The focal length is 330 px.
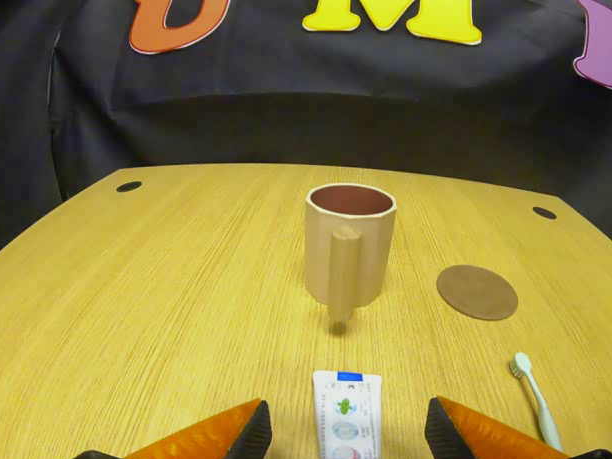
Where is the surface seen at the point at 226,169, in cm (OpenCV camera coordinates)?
(-16.0, -13.9, 62.1)

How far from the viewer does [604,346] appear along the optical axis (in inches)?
7.44

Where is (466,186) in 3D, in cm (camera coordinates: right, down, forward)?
(30.4, -10.5, 56.0)

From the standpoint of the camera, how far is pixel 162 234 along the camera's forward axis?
0.39m

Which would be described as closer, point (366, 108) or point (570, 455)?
point (570, 455)

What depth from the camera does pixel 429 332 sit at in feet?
0.77

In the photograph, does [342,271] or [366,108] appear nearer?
[342,271]

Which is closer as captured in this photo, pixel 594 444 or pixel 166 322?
pixel 594 444

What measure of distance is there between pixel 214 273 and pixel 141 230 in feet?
0.55

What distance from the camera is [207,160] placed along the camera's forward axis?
0.66 metres

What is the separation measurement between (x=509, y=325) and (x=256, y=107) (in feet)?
1.93

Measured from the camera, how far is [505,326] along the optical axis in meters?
0.23

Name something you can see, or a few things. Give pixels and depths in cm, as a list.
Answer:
- beige mug-shaped cup (349,247): 20.7 cm
- white toothbrush (535,399): 15.2 cm
- round brown coaster (477,292): 27.3 cm
- wooden desktop (137,312): 25.8 cm

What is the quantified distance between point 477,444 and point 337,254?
0.506 feet

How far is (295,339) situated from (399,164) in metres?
0.49

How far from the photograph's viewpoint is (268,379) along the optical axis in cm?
20.0

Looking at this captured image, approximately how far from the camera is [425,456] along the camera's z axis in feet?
0.45

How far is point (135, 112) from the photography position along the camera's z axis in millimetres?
607
